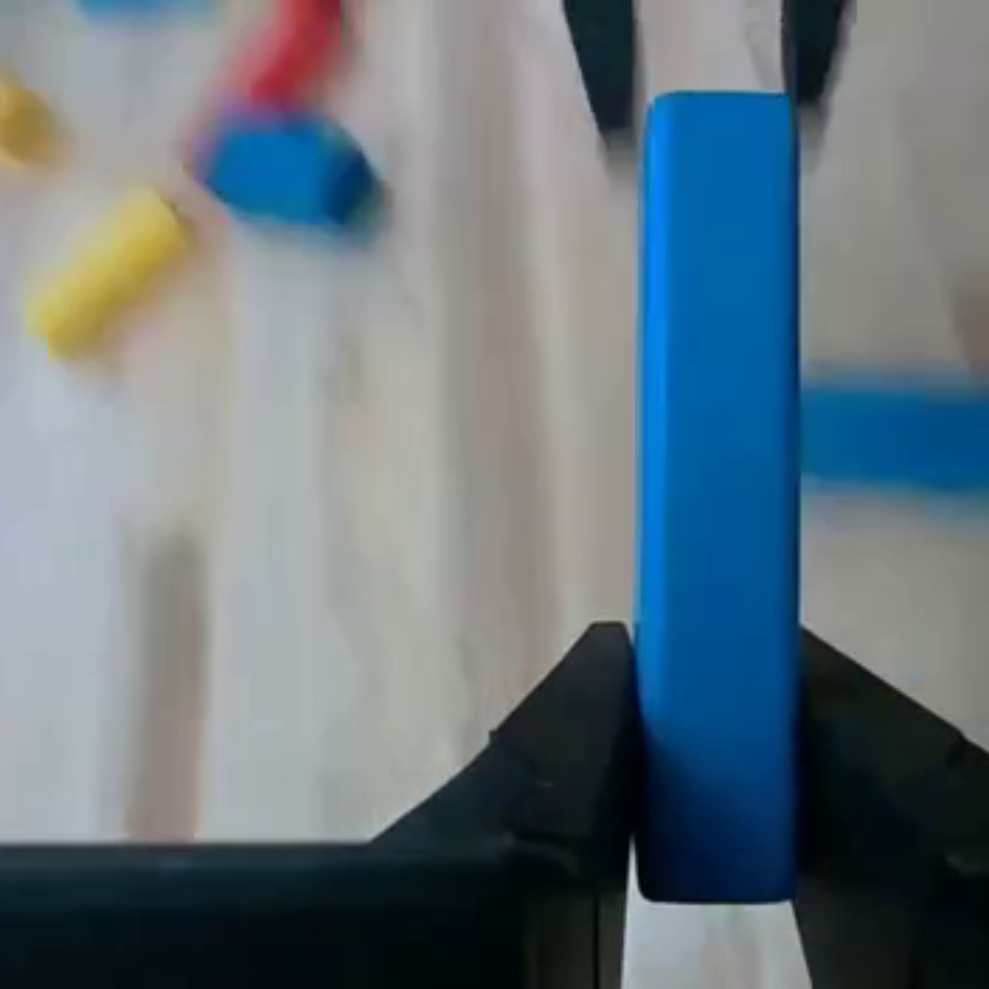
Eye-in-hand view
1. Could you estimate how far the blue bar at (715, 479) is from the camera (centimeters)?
I'd say 8.4 cm.
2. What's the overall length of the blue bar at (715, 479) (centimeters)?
Maybe 7.5 cm.
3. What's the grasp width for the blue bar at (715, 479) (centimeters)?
My estimate is 1.5 cm.
